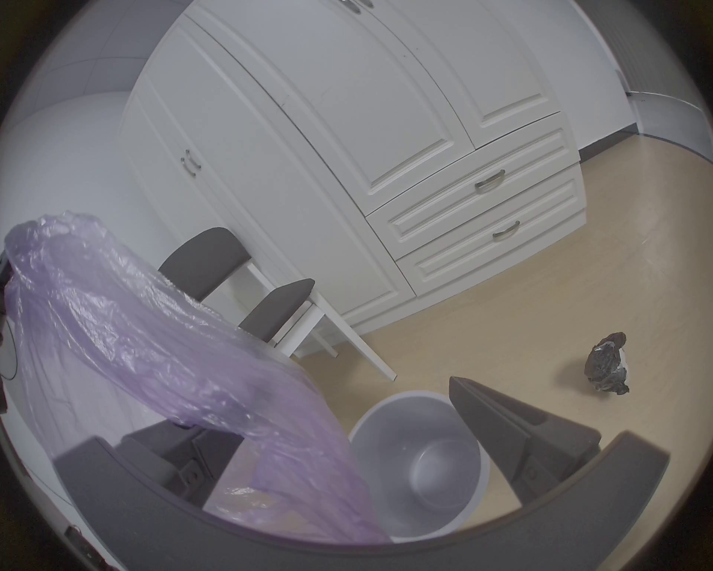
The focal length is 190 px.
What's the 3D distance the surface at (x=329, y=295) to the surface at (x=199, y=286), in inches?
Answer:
19.6in
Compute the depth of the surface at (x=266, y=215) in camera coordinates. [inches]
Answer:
24.6in
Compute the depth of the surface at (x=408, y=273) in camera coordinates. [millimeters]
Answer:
686mm
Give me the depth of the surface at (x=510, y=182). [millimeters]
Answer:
450mm
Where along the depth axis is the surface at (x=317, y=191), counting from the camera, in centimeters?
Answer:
56.6cm
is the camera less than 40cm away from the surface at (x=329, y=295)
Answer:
no
